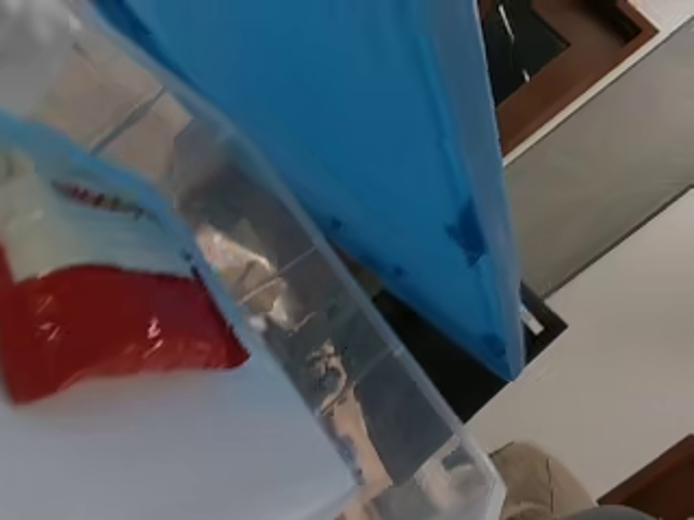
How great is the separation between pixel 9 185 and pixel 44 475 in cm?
9.3

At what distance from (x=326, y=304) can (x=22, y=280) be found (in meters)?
0.20

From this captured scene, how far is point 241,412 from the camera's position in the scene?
0.28 m

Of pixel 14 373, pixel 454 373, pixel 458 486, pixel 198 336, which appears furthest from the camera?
pixel 454 373

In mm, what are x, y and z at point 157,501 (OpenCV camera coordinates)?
(-57, 72, 197)

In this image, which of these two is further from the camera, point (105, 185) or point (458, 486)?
point (458, 486)

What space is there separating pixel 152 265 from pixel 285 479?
10.4cm

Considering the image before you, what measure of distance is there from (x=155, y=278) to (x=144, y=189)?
0.200 feet

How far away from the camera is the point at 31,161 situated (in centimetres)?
22.0

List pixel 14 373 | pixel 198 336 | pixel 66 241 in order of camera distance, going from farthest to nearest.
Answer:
pixel 198 336, pixel 66 241, pixel 14 373

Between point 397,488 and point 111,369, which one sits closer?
point 111,369

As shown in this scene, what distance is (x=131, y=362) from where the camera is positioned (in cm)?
20.4

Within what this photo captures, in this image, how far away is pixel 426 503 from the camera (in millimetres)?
356

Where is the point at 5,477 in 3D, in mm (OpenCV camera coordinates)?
(-81, 51, 156)

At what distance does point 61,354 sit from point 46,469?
29 mm

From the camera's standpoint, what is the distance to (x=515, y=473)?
74.85 inches

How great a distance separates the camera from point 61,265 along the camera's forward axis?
0.20 metres

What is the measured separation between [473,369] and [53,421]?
0.78 meters

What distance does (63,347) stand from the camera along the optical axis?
0.18 m

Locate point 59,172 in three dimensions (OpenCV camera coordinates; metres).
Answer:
(-0.100, -0.031, 0.229)

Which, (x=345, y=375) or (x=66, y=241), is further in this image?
(x=345, y=375)

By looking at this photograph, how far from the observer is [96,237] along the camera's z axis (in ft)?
0.72

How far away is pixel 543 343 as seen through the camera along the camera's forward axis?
88.4cm
